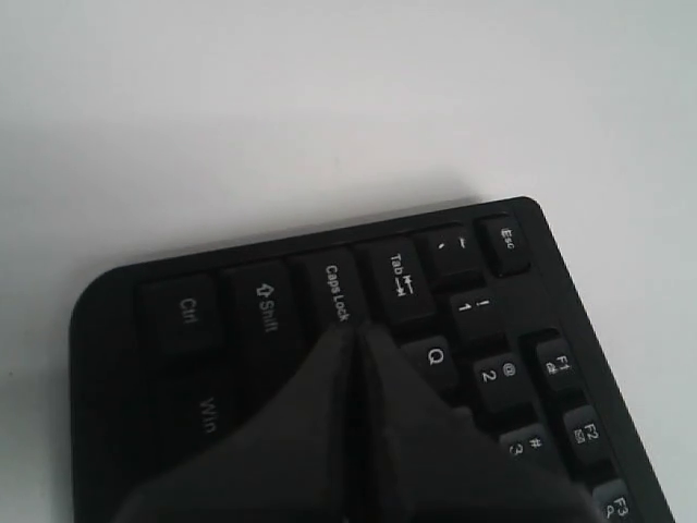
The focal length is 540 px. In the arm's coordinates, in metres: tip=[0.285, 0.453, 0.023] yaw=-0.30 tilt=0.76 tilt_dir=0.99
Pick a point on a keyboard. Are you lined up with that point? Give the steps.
Keyboard: pixel (185, 342)
Spot straight below the gripper: (318, 400)
Offset right in the image ≈ -0.038 m
Offset up in the image ≈ 0.010 m
Image right, in the arm's axes = (cos(yaw), sin(yaw)) = (cos(-0.30), sin(-0.30)) = (0.955, -0.296)
Image up, in the arm's axes = (-sin(yaw), cos(yaw)) = (0.296, 0.955)
Move = offset right × image right + offset up × image up = -0.038 × (0.955, -0.296) + 0.010 × (0.296, 0.955) = (-0.033, 0.021) m
New position = tip + move = (0.285, 0.453) + (-0.033, 0.021) = (0.252, 0.474) m
Distance to move = √((-0.033)² + 0.021²) = 0.039 m
Lined up (within 0.02 m)? 0.039 ≥ 0.02, so no
